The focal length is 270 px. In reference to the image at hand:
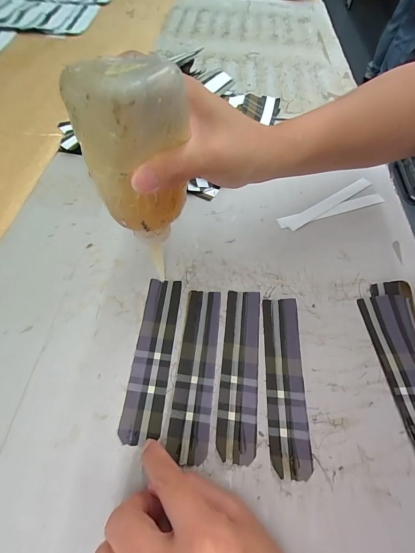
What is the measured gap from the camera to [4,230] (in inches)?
12.22

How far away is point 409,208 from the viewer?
52.61 inches

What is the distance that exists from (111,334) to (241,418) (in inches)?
5.21

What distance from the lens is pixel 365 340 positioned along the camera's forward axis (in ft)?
0.822

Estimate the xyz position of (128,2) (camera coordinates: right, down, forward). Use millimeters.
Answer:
(-189, -654, 653)

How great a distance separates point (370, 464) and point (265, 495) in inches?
3.19

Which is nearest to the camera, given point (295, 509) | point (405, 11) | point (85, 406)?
point (295, 509)

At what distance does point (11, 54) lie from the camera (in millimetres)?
507

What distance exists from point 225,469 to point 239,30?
80.8 cm

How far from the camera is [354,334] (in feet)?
0.834

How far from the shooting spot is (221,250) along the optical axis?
302mm

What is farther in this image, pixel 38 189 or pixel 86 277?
pixel 38 189

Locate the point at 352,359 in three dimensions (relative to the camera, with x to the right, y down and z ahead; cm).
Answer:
(12.8, 7.4, 24.2)

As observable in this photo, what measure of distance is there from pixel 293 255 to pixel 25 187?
1.100 ft

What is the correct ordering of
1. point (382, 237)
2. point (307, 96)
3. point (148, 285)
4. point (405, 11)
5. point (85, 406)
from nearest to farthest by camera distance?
1. point (85, 406)
2. point (148, 285)
3. point (382, 237)
4. point (307, 96)
5. point (405, 11)

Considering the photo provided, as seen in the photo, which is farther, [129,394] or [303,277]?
[303,277]

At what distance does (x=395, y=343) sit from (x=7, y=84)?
670mm

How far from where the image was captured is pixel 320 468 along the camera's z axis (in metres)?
0.200

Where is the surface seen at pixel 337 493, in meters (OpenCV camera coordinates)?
(0.091, 0.152, 0.192)

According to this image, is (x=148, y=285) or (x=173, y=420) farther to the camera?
(x=148, y=285)

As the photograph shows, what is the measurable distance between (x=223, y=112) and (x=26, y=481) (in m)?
0.288

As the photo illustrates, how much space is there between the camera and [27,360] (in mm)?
233

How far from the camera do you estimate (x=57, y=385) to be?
0.225m
